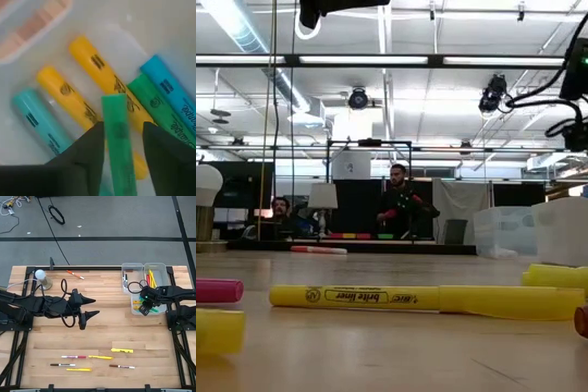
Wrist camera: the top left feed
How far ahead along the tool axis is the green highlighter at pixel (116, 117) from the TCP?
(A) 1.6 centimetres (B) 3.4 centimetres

(A) 1.6 centimetres

